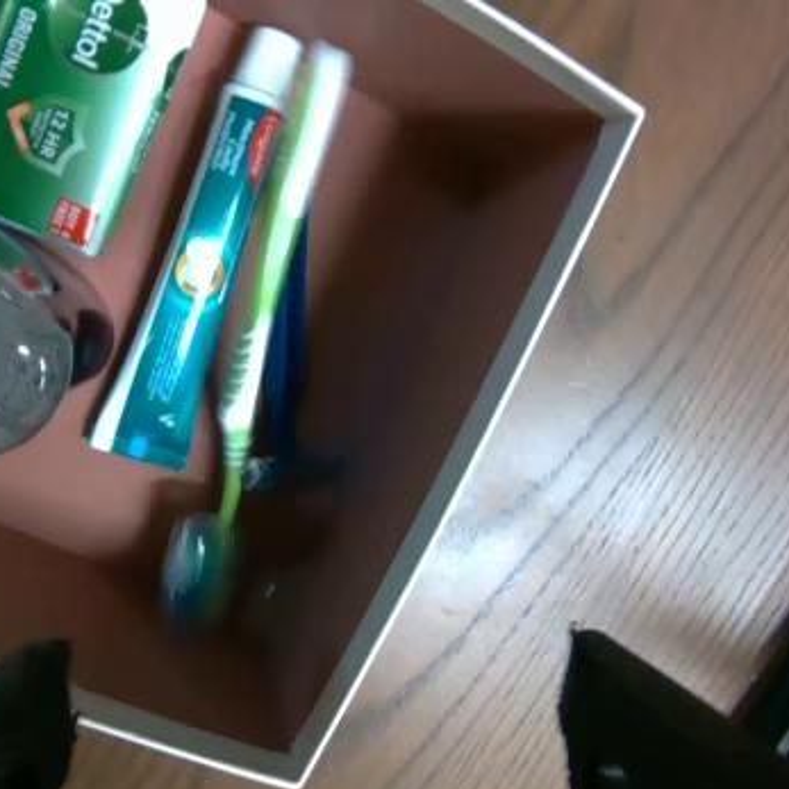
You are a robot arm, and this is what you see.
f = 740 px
the green toothbrush lateral side vs the fingertips: Left
axial distance tip to the teal toothpaste tube: 6 inches
the teal toothpaste tube sideways correction: 2 inches to the left
the green toothbrush along-axis offset from the jaw tips: 6 inches
